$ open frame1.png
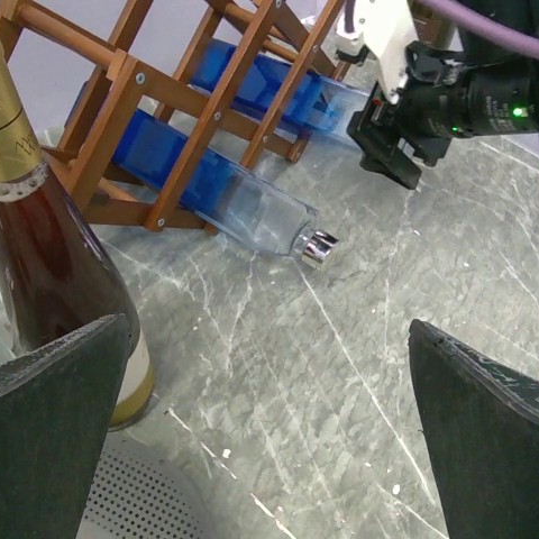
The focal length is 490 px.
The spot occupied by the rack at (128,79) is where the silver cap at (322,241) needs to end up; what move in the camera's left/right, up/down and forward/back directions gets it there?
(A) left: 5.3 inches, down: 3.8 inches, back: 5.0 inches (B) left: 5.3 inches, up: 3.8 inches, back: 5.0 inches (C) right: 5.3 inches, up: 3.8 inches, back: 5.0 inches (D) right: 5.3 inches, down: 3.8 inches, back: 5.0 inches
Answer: B
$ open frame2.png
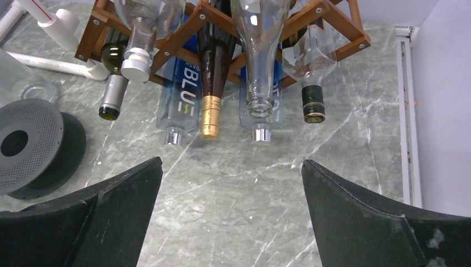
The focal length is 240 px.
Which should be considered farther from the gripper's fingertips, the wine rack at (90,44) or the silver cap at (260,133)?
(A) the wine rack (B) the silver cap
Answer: A
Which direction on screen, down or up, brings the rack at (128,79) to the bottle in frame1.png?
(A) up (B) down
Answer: B
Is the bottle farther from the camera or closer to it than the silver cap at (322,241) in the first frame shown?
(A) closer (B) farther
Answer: A
